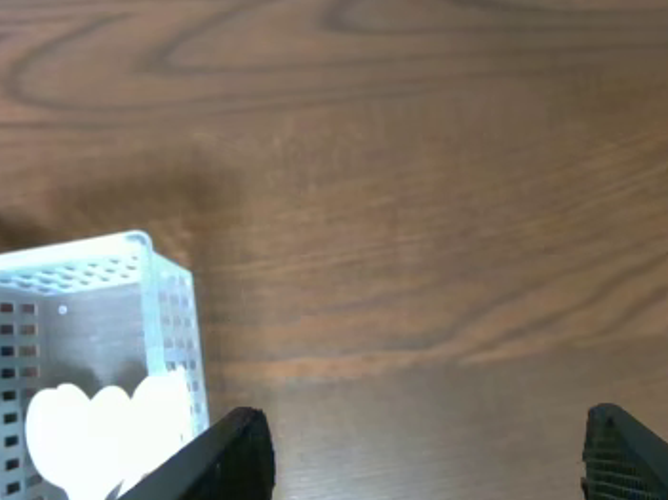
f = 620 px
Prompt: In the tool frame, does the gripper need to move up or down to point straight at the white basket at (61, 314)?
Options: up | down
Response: down

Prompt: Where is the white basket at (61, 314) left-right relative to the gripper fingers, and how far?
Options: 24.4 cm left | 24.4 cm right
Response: 24.4 cm left

